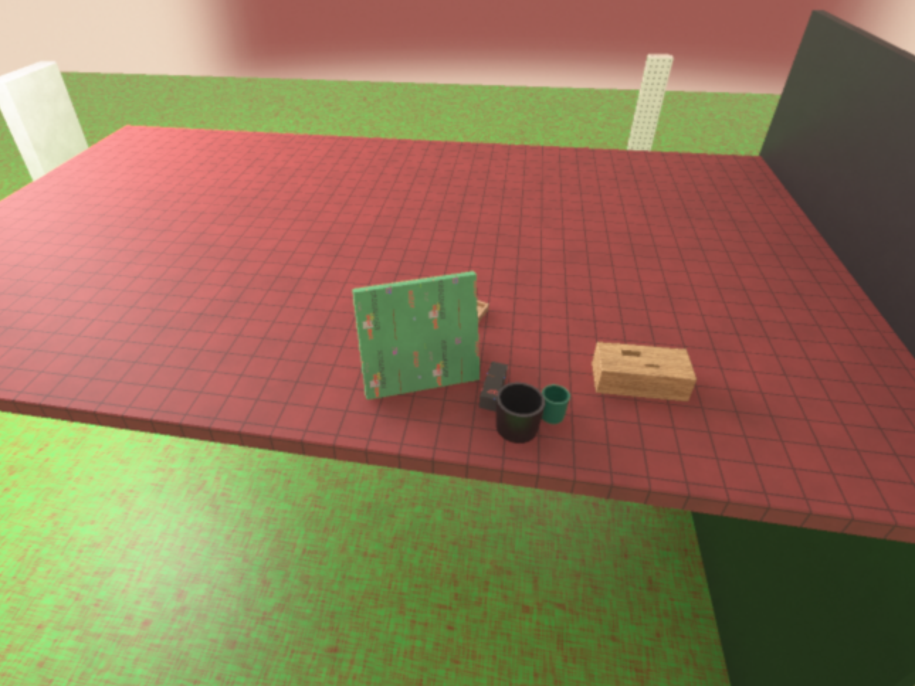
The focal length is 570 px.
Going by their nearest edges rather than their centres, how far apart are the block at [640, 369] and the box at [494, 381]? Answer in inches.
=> 4.7 inches.
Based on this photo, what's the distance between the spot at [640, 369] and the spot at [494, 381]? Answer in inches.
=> 7.4 inches.
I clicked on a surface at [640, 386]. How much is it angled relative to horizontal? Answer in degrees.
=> 90 degrees.
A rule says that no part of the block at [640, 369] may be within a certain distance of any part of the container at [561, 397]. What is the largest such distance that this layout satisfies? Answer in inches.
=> 2.4 inches.
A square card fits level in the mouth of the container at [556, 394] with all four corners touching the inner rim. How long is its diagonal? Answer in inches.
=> 1.2 inches.
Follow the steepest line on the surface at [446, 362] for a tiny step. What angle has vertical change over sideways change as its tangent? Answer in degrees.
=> 76 degrees.
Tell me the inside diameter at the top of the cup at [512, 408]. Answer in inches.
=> 2.0 inches.
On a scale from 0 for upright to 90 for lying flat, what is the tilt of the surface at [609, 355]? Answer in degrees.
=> 90 degrees.
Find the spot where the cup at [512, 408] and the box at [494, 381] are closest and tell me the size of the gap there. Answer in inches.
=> 0.3 inches.
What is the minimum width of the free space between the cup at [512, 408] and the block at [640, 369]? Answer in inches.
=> 4.0 inches.
